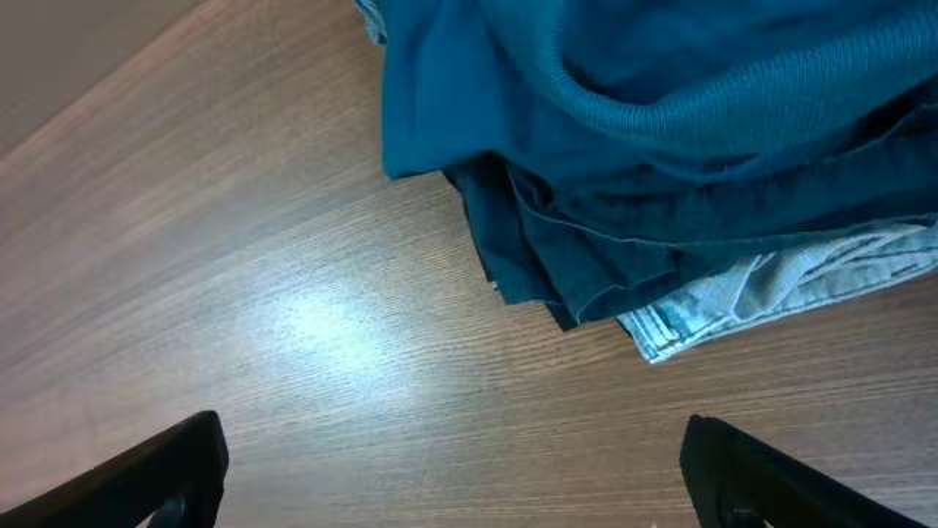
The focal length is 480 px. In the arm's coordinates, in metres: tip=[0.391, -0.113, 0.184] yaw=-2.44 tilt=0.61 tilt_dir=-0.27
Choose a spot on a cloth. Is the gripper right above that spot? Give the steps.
Cloth: pixel (799, 279)
Where the gripper would land: (587, 344)
Offset right in the picture ≈ 0.089 m
Offset up in the picture ≈ 0.035 m
Picture right, in the arm's axes = (cos(yaw), sin(yaw)) = (cos(-2.44), sin(-2.44)) = (-0.764, -0.645)
Picture up, in the arm's axes = (-sin(yaw), cos(yaw)) = (0.645, -0.764)
Move = offset right · picture right + offset up · picture up = 0.089 · (-0.764, -0.645) + 0.035 · (0.645, -0.764) = (-0.045, -0.084) m
New position = tip + move = (0.391, -0.113) + (-0.045, -0.084) = (0.346, -0.197) m
Distance to move = √((-0.045)² + (-0.084)²) = 0.095 m
Lined up (within 0.02 m)? 0.095 ≥ 0.02, so no
